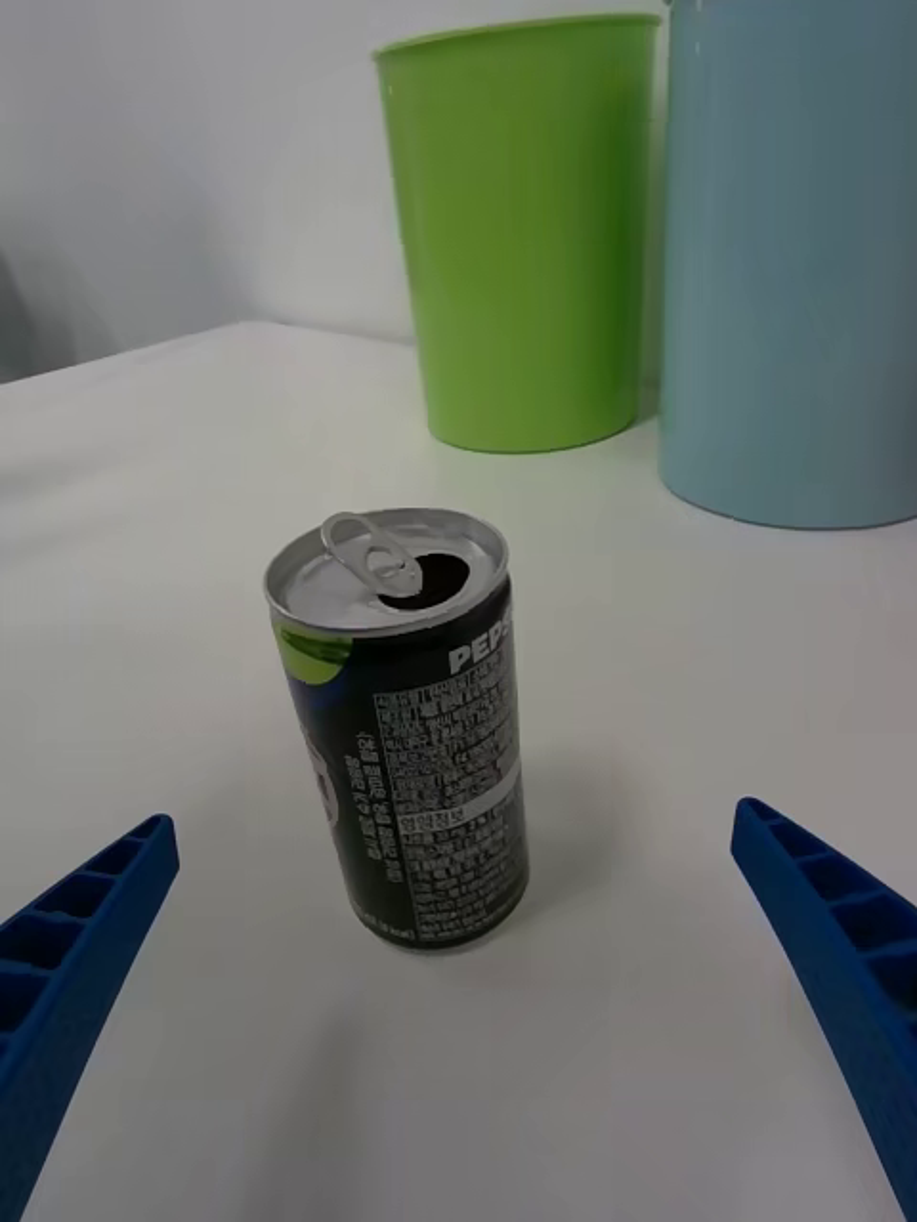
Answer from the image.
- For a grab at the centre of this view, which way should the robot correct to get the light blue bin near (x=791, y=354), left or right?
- Right.
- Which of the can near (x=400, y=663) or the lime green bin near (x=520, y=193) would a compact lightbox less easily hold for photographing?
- The lime green bin.
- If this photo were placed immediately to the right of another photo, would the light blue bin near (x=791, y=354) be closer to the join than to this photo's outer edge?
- No.
